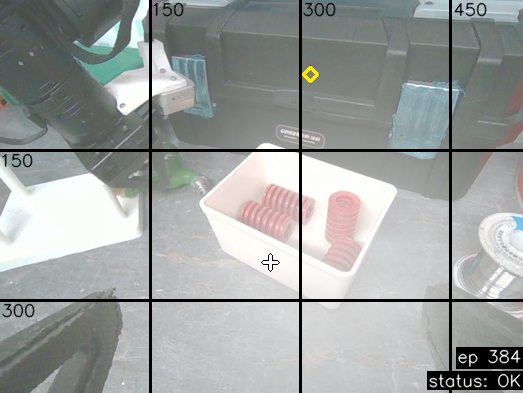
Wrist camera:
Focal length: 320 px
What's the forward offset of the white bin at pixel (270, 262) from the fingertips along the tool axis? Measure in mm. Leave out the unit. 151
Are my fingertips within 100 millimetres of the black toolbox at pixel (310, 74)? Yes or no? no
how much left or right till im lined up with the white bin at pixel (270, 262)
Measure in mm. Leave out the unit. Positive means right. 6
